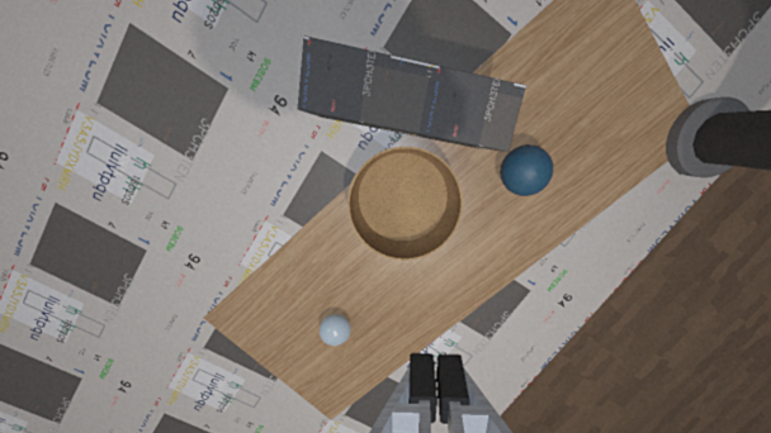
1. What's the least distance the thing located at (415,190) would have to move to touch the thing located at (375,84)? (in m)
0.011 m
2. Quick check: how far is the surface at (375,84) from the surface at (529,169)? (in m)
0.179 m
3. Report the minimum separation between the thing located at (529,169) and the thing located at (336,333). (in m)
0.253 m
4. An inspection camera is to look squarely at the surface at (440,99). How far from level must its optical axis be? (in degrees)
90°
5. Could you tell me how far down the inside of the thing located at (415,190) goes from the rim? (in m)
0.049 m
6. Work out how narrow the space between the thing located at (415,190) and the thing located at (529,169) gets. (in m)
0.052 m
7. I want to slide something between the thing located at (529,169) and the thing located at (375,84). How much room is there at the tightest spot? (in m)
0.027 m
